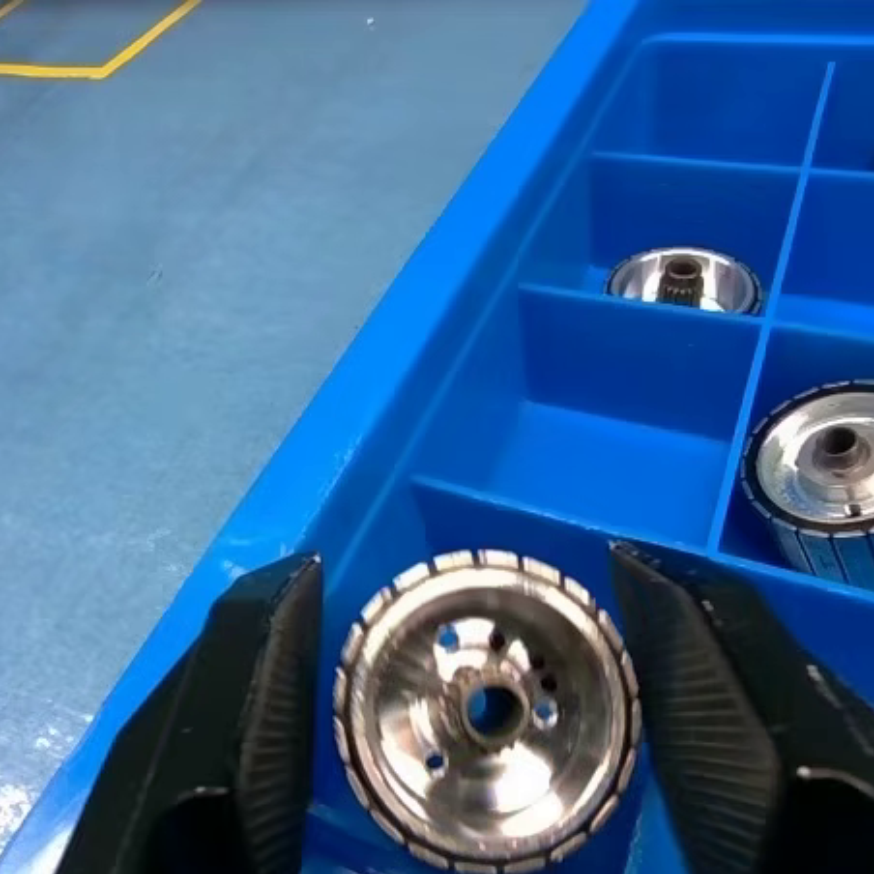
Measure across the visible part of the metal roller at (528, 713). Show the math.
Physical size ≈ 4.0 cm
Endpoints: (335, 713), (639, 713)
Apparent size = 639 − 335 = 304 px
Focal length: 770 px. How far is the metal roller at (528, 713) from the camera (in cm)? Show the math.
Depth = focal length × physical size / apparent size = 770 × 4.0 / 304 = 10.1 cm
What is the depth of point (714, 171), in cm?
19.2
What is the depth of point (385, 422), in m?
0.13
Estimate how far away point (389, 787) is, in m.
0.10
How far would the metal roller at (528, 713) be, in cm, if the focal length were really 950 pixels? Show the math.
Depth = focal length × physical size / apparent size = 950 × 4.0 / 304 = 12.5 cm
